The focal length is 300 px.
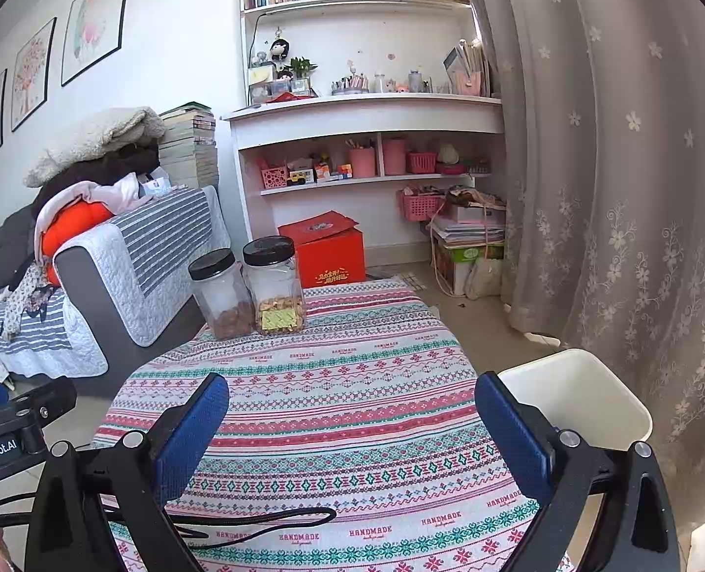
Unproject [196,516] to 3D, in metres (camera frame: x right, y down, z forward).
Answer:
(-0.180, 0.262, 0.236)

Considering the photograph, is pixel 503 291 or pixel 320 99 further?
pixel 503 291

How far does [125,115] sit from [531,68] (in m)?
1.184

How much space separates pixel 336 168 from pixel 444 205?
47.8cm

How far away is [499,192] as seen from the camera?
112.7 centimetres

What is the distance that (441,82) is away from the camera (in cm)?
114.7

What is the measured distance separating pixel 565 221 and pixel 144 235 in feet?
3.730

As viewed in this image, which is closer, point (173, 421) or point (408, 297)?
point (173, 421)

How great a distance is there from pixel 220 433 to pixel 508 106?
1.077m

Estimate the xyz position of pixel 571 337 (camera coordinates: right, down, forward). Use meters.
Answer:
(0.544, 0.125, 0.601)

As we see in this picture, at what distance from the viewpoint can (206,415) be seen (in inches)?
3.47

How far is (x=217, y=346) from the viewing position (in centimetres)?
55.0

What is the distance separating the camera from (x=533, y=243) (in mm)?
757

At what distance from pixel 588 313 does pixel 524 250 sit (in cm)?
31.2

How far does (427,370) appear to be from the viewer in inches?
17.43

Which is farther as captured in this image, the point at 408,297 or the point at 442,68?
the point at 442,68

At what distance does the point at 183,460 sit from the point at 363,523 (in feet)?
0.864

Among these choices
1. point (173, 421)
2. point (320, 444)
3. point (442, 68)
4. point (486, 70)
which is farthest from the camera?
point (442, 68)

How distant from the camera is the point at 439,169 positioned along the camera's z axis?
1.164 meters

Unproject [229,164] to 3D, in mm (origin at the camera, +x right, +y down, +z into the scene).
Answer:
(-555, -552, 1215)

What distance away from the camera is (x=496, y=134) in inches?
40.05

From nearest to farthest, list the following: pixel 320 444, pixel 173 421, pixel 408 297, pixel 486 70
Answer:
pixel 173 421, pixel 320 444, pixel 408 297, pixel 486 70

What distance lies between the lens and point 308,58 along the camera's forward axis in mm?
1060
